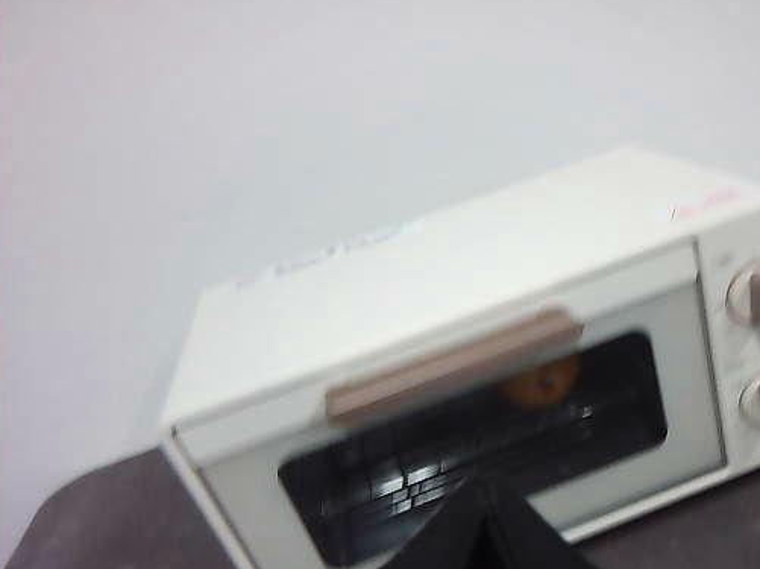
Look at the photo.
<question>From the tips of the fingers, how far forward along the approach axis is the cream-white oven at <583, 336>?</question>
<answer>25.7 centimeters</answer>
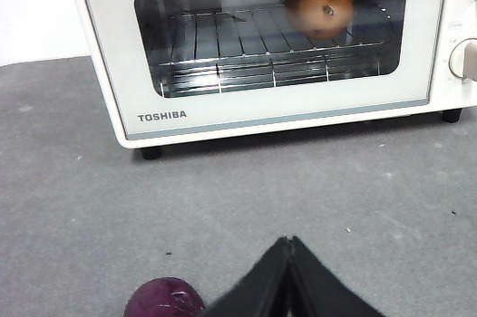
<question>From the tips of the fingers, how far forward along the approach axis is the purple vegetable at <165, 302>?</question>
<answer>6.9 centimeters</answer>
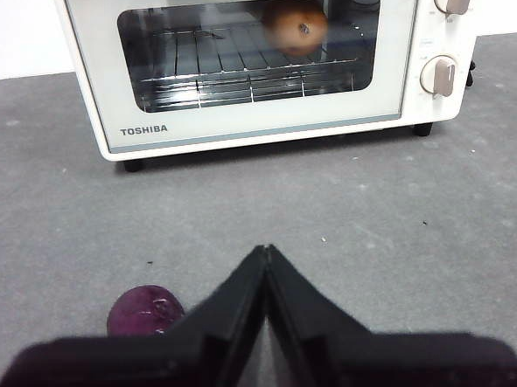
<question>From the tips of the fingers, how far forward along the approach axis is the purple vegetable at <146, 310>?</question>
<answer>6.8 centimeters</answer>
